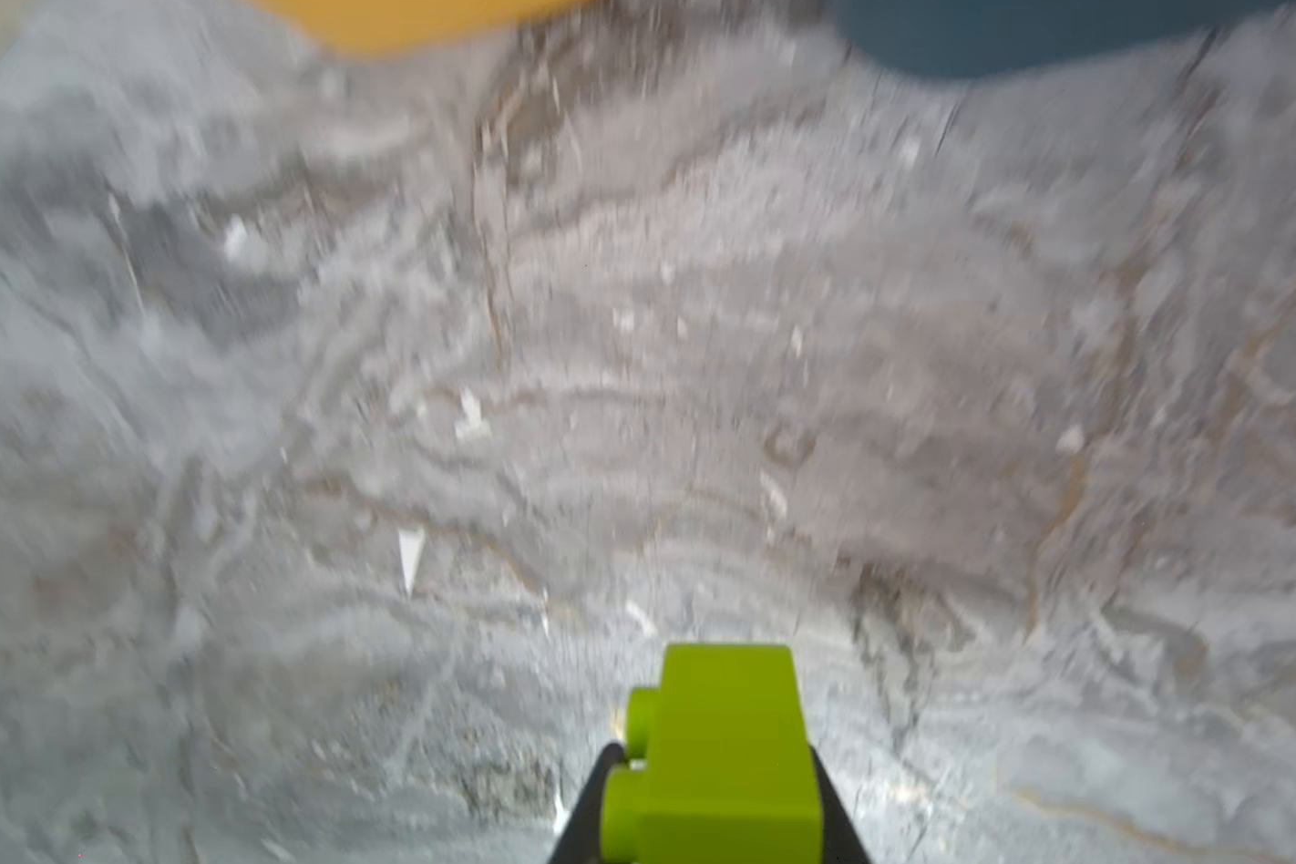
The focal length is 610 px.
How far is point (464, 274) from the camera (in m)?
0.20
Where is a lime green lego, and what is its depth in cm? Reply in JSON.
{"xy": [715, 813], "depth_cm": 6.3}
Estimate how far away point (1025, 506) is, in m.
0.16
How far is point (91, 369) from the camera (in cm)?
24.1
